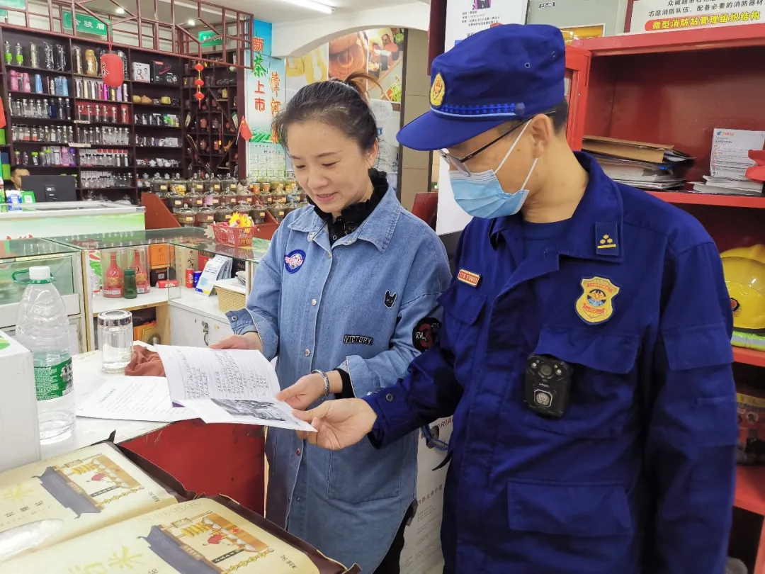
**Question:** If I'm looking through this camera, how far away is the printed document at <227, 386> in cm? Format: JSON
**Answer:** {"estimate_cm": 122.0}

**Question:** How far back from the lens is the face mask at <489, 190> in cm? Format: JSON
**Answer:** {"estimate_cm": 113.8}

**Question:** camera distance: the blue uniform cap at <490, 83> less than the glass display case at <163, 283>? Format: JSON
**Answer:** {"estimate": true}

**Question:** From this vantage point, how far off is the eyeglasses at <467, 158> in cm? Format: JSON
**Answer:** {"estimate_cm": 112.8}

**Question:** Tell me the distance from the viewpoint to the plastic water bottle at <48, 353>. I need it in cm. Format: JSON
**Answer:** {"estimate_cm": 129.8}

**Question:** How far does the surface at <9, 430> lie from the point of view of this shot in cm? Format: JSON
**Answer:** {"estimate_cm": 114.3}

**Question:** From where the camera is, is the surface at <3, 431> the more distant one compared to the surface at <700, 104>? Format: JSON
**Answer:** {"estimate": false}

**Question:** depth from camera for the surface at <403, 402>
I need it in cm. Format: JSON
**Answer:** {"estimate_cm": 132.0}

